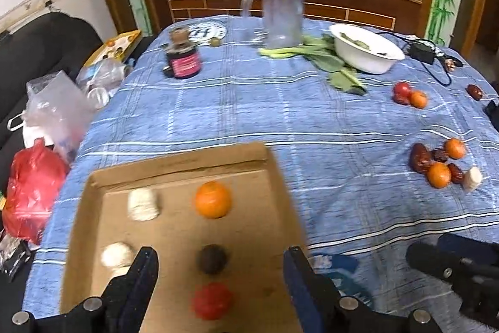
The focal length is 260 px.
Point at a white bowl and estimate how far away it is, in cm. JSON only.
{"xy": [367, 51], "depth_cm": 34.0}
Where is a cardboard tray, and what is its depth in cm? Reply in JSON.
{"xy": [256, 168], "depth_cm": 28.8}
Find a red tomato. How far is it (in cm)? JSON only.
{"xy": [212, 301], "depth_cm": 18.4}
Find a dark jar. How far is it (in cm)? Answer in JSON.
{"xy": [182, 60], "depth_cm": 40.1}
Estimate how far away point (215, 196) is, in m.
0.244
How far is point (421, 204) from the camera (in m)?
0.239
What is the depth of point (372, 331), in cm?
5.7
